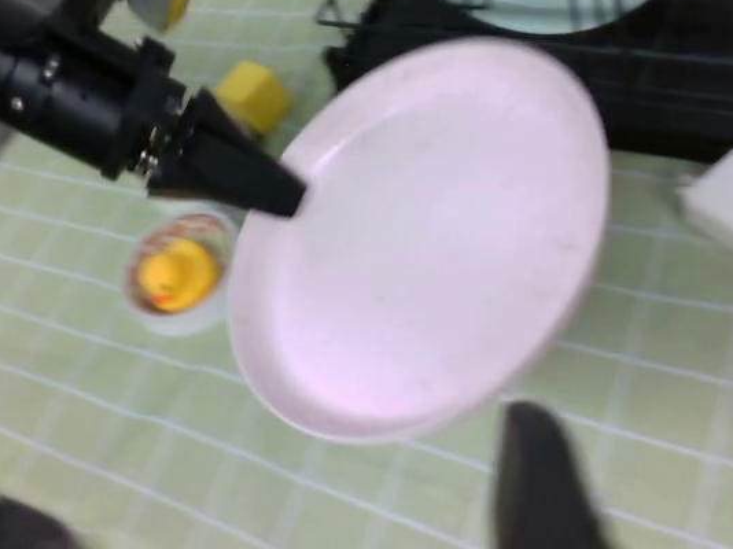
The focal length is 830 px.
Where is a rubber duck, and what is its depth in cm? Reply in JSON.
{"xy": [179, 275], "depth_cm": 54.1}
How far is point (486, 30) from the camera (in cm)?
57.1
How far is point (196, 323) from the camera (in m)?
0.541
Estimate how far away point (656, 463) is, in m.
0.408
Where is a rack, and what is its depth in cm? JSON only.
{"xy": [673, 72], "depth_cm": 50.3}
